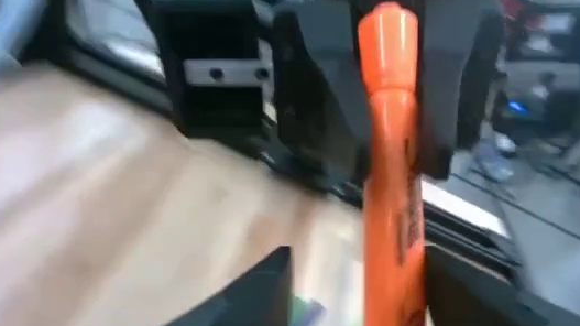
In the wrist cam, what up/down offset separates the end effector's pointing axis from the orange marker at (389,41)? Measured in the wrist cam image, the orange marker at (389,41)'s vertical distance from the end effector's aim line is 2.4 inches up.
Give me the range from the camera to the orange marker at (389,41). Judging by eye, the orange marker at (389,41) is 4.2 inches from the camera.
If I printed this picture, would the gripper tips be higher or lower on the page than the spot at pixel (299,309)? In the picture, the gripper tips appear higher than the spot at pixel (299,309).
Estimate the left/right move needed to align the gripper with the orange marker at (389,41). To be in line with the orange marker at (389,41), the fingertips should slide 0.4 inches to the right.
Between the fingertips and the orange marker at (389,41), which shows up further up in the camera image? In the camera image, the orange marker at (389,41) appears further up.
